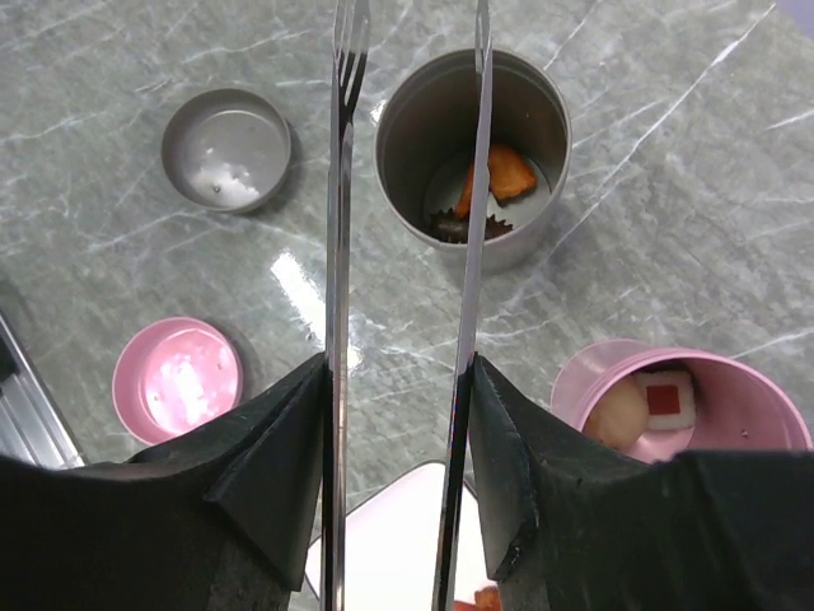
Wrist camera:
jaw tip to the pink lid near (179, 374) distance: 369 mm
